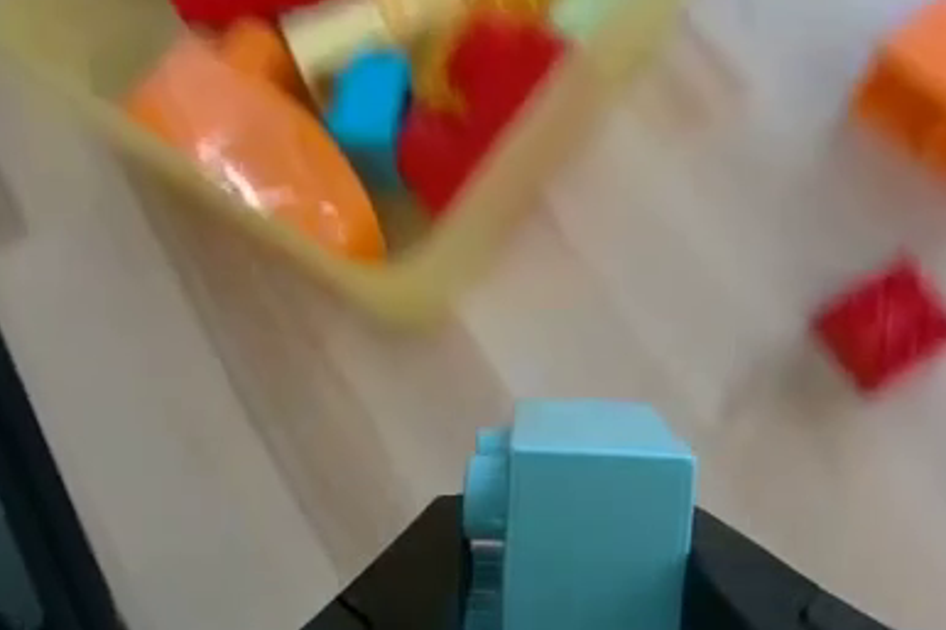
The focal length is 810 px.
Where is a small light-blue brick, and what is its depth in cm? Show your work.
Pixel: (366, 111)
Edges: (327, 111), (403, 119)
Span in the image = √((403 − 327)² + (119 − 111)²) = 76 px
Real span ≈ 2.4 cm
Depth = focal length × real span / span in the image = 810 × 2.4 / 76 = 25.6 cm
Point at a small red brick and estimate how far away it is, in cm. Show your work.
Pixel: (883, 324)
Edges: (836, 362), (935, 290)
Span in the image = √((935 − 836)² + (362 − 290)²) = 122 px
Real span ≈ 3.5 cm
Depth = focal length × real span / span in the image = 810 × 3.5 / 122 = 23.2 cm
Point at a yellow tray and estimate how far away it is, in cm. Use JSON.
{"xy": [79, 18], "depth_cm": 31.2}
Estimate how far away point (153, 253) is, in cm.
28.5
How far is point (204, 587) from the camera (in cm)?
25.2
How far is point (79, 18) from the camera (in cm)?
31.2
